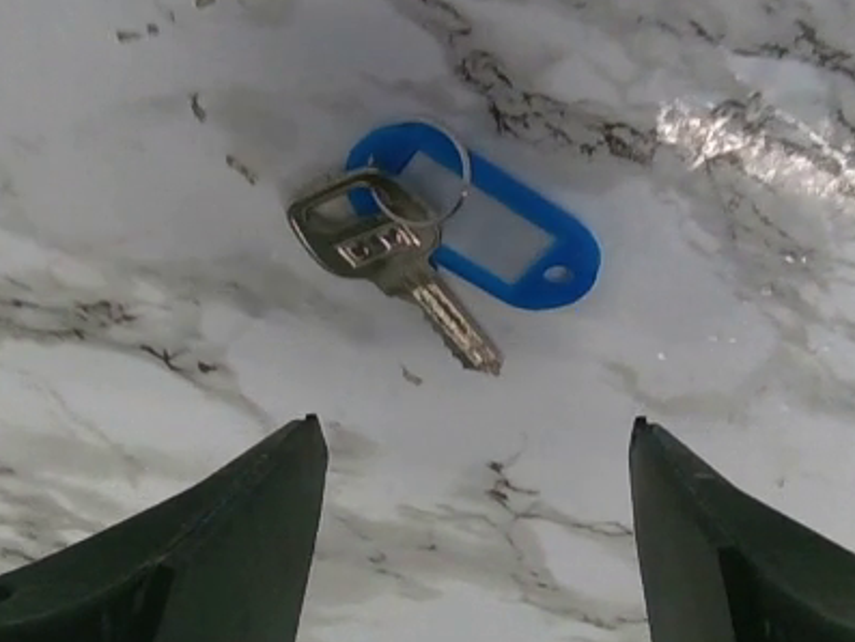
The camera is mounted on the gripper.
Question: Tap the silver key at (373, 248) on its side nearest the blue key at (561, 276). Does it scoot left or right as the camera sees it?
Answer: left

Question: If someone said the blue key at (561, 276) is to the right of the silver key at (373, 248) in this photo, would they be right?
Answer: yes

